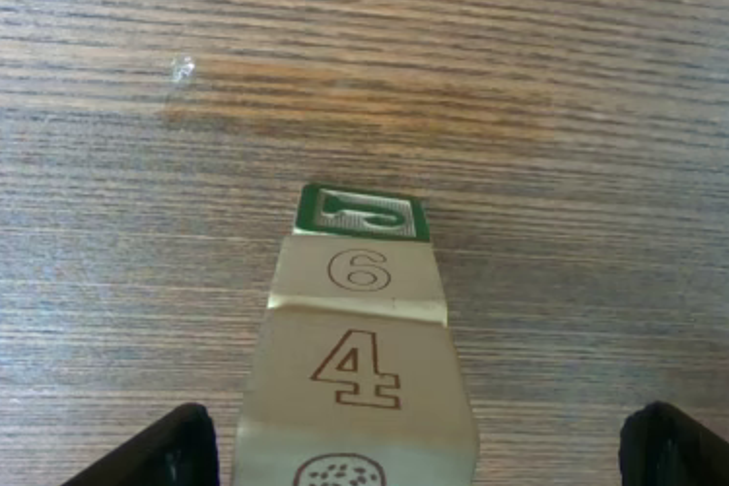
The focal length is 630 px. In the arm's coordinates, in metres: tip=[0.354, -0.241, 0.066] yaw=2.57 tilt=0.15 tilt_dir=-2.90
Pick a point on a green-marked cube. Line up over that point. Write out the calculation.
Green-marked cube: at (362, 212)
Going straight down, the gripper lands at: (426, 437)
Error right in the picture ≈ -0.009 m
Error up in the picture ≈ 0.013 m
Picture right, in the arm's axes = (cos(yaw), sin(yaw)) = (cos(2.57), sin(2.57)) = (-0.841, 0.541)
Picture up, in the arm's axes = (-sin(yaw), cos(yaw)) = (-0.541, -0.841)
Move = error right · picture right + error up · picture up = -0.009 · (-0.841, 0.541) + 0.013 · (-0.541, -0.841) = (0.001, -0.016) m
New position = tip + move = (0.354, -0.241) + (0.001, -0.016) = (0.355, -0.257) m
Length of the move = √(0.001² + (-0.016)²) = 0.016 m
Lined up before moving (within 0.02 m)? 0.016 < 0.02, so yes
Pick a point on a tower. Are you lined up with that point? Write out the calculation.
Tower: at (362, 370)
Going straight down, the gripper lands at: (426, 437)
Error right in the picture ≈ -0.009 m
Error up in the picture ≈ 0.012 m
Picture right, in the arm's axes = (cos(yaw), sin(yaw)) = (cos(2.57), sin(2.57)) = (-0.841, 0.541)
Picture up, in the arm's axes = (-sin(yaw), cos(yaw)) = (-0.541, -0.841)
Move = error right · picture right + error up · picture up = -0.009 · (-0.841, 0.541) + 0.012 · (-0.541, -0.841) = (0.001, -0.015) m
New position = tip + move = (0.354, -0.241) + (0.001, -0.015) = (0.355, -0.256) m
Length of the move = √(0.001² + (-0.015)²) = 0.015 m
Lined up (within 0.02 m)? 0.015 < 0.02, so yes
